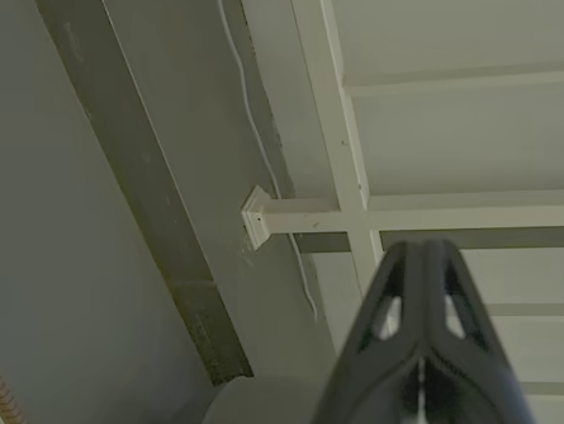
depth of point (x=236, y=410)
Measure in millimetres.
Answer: ~733mm.
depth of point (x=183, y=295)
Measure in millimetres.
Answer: ~866mm.
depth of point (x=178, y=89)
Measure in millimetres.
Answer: ~778mm.
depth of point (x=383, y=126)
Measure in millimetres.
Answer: ~1059mm.
